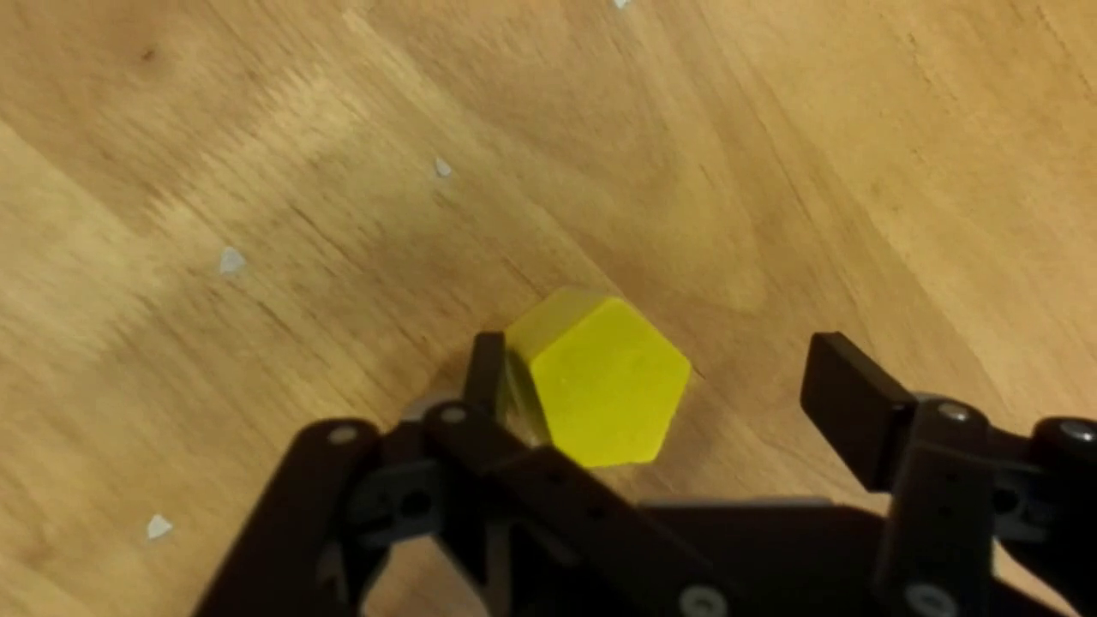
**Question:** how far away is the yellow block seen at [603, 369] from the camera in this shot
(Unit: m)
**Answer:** ~0.151 meters

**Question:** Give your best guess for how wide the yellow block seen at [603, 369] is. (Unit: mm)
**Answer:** ~50 millimeters

